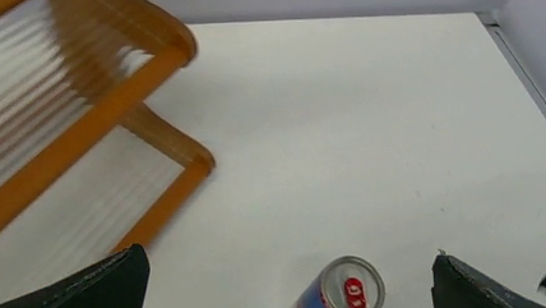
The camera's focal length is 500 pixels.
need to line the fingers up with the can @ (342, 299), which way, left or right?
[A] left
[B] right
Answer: [B]
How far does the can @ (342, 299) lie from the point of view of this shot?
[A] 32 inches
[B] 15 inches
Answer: [B]
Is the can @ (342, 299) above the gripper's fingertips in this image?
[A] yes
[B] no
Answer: [B]
